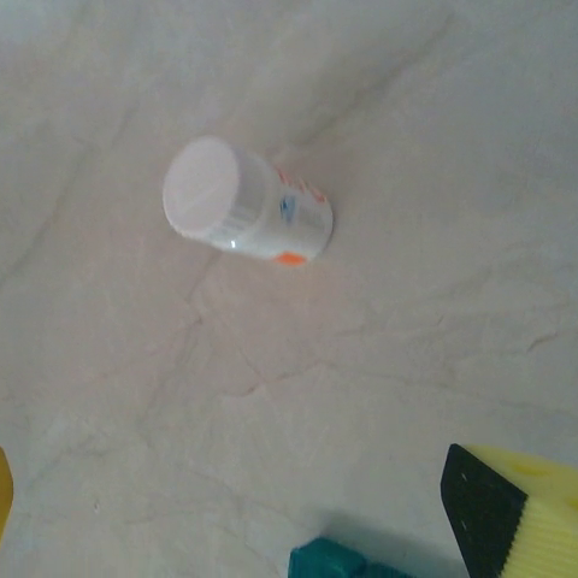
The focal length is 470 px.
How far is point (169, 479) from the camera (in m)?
0.293
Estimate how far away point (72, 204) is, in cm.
38.9
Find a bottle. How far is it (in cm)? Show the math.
Position in the image: (243, 205)
Edge pixels: (229, 249), (267, 161)
Span in pixels = √((267 − 229)² + (249 − 161)²) = 96 px
Physical span ≈ 4.0 cm
Depth = focal length × physical span ÷ span in pixels = 470 × 4.0 ÷ 96 = 19.6 cm
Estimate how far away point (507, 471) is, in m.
0.075
